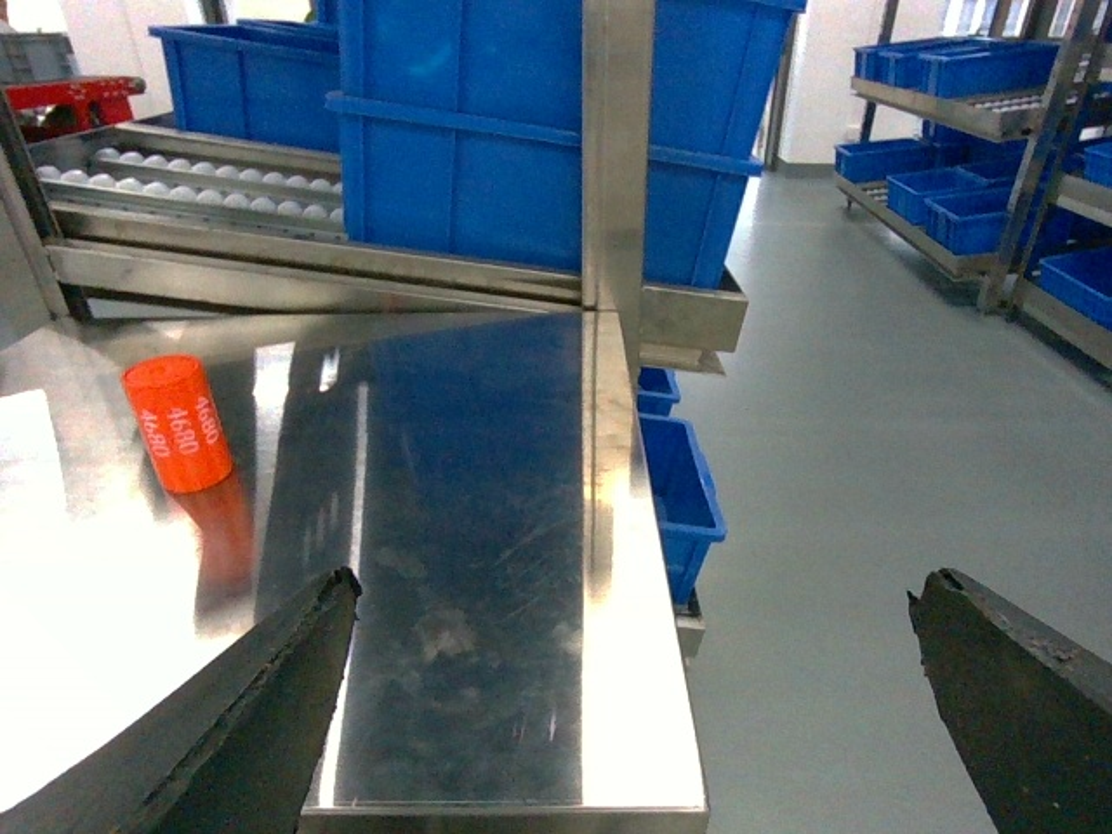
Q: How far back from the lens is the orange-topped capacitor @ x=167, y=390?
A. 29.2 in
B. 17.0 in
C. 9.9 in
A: B.
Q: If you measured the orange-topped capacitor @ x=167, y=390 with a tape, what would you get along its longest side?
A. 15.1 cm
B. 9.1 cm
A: B.
